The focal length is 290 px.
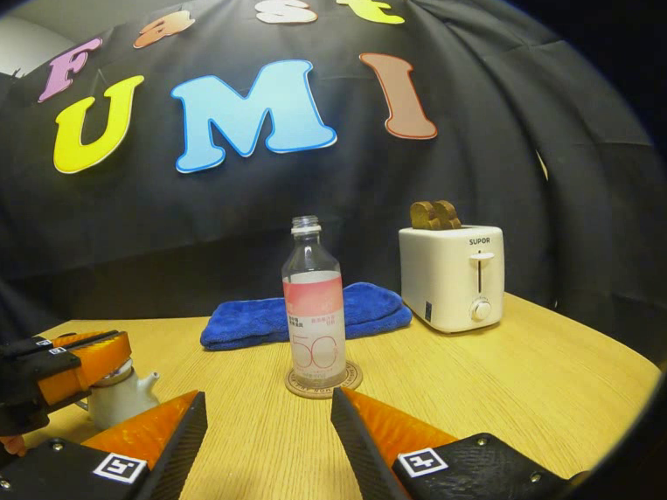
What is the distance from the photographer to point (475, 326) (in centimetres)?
35.7

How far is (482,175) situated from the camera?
63.0 cm

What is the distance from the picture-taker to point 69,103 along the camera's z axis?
43.2cm

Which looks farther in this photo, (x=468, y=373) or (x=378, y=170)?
(x=378, y=170)

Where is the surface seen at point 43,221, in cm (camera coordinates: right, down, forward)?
(-77.2, -12.3, 43.9)

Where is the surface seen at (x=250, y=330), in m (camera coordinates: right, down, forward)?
(-0.121, 0.137, 0.383)

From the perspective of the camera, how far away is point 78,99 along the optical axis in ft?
1.442

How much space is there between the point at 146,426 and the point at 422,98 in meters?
0.830

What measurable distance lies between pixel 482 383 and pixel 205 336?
38.7 centimetres

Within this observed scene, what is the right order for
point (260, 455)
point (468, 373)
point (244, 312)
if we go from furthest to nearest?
point (244, 312) > point (468, 373) > point (260, 455)

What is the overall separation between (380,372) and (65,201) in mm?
832

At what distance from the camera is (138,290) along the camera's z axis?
523 millimetres

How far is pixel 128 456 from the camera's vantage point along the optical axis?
0.049 m

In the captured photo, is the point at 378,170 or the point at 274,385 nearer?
the point at 274,385

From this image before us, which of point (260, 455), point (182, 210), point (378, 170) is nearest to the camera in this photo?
point (260, 455)

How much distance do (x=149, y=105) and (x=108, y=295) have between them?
0.576m

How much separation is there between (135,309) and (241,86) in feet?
2.239

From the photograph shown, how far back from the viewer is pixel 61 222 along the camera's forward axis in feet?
1.513

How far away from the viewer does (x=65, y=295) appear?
18.63 inches

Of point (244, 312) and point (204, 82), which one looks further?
point (204, 82)

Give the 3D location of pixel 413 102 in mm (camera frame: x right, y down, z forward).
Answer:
(231, -427, 604)

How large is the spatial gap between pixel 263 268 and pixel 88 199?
49.8 centimetres

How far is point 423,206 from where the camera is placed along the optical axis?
1.448ft
